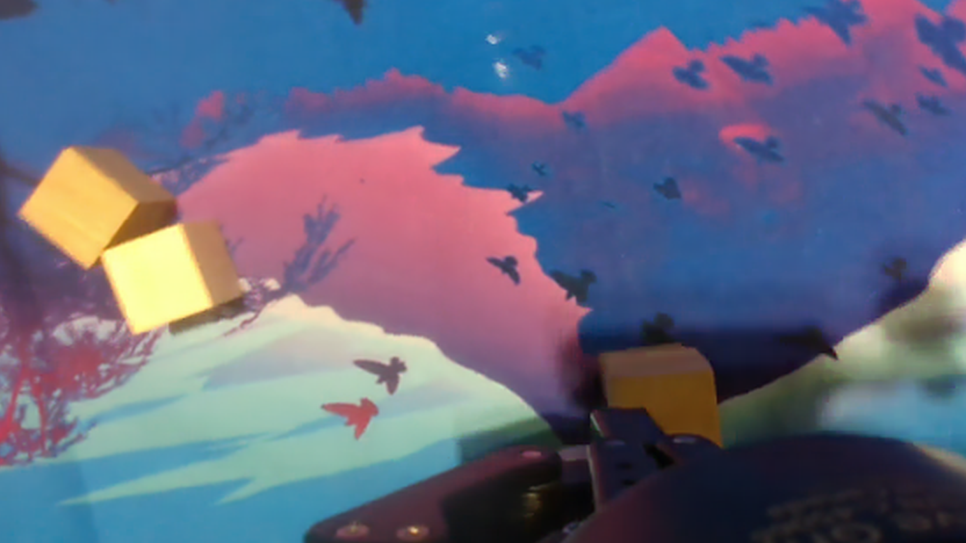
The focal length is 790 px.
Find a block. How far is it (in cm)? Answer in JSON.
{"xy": [97, 204], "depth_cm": 27.7}
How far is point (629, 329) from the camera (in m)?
0.288
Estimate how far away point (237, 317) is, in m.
0.303
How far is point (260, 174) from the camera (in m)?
0.302
